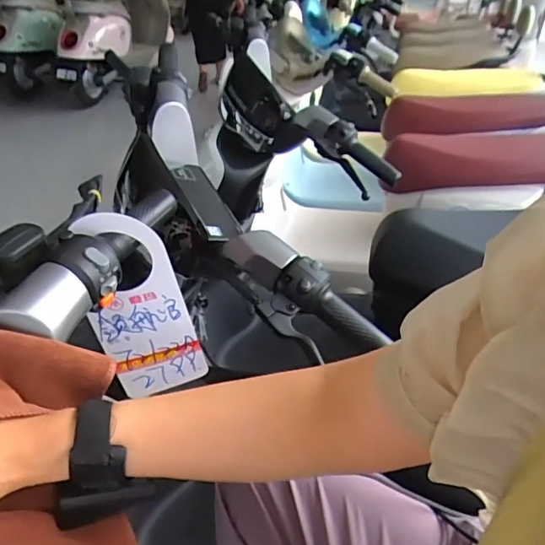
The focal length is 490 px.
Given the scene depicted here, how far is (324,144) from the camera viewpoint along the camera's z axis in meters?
0.94

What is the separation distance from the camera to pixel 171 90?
0.74m

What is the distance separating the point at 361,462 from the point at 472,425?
0.11m

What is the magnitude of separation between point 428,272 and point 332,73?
66.5 cm

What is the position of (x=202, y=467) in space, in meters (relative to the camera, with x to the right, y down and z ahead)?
(-0.050, 0.138, 0.346)

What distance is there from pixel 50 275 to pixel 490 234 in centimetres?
101.0

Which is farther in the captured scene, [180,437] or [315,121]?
[315,121]

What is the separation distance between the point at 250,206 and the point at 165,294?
697 mm

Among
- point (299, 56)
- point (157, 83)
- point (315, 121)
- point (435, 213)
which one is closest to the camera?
point (157, 83)

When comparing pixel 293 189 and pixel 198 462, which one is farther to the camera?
pixel 293 189

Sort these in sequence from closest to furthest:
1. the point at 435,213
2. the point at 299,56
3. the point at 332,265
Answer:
the point at 435,213 < the point at 299,56 < the point at 332,265

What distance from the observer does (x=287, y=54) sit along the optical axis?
1501 millimetres

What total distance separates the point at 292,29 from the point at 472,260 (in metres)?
0.88

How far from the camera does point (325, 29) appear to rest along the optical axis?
183.0 cm

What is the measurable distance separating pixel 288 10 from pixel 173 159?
977mm

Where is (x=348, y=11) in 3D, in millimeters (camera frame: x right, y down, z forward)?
(310, -1073, 2022)

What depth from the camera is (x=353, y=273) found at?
1733mm

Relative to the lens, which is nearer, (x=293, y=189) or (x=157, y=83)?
(x=157, y=83)

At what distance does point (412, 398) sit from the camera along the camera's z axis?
298 mm

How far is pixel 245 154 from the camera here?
104.9cm

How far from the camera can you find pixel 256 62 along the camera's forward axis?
104.6 cm

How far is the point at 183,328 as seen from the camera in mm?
548

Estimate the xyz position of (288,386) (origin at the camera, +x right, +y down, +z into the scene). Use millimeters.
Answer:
(12, 83, 357)
